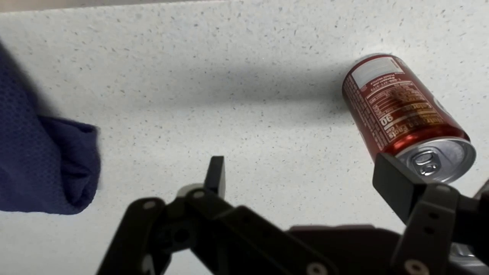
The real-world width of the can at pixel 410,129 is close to six centimetres.
